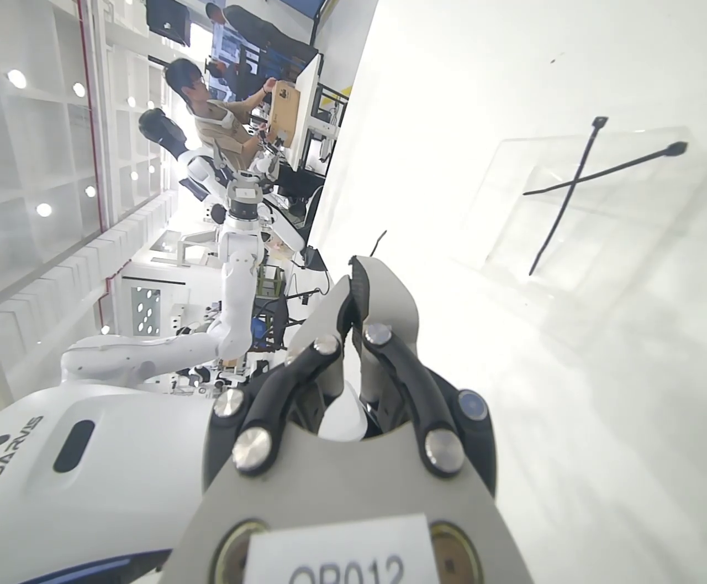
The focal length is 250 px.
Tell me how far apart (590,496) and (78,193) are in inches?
222.26

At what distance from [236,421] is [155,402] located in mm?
518

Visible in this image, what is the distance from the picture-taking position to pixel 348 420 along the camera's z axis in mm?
500

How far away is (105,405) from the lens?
0.379m

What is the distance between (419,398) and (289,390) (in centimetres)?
3.7

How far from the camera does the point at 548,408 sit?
160 mm

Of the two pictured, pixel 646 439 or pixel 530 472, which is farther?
pixel 530 472

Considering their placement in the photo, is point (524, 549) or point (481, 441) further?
point (524, 549)

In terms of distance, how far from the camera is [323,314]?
0.102m

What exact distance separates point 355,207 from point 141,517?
552 mm

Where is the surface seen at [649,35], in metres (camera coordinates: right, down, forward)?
(0.164, -0.140, 0.141)

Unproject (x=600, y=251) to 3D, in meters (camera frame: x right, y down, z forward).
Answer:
(0.141, -0.014, 0.150)

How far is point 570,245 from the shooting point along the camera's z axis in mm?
164

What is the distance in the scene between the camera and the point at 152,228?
4496 millimetres

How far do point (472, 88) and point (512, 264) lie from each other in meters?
0.202

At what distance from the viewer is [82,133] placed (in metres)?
3.426

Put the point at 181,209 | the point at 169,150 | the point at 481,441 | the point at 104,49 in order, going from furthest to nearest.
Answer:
the point at 181,209
the point at 104,49
the point at 169,150
the point at 481,441

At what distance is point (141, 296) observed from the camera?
414.1 cm

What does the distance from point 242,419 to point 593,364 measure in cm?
18.4

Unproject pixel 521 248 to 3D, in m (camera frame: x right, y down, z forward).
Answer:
(0.120, -0.021, 0.194)

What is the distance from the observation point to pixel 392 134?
0.406 m

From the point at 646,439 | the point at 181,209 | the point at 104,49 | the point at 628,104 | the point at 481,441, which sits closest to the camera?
the point at 481,441

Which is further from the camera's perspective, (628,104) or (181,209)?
(181,209)
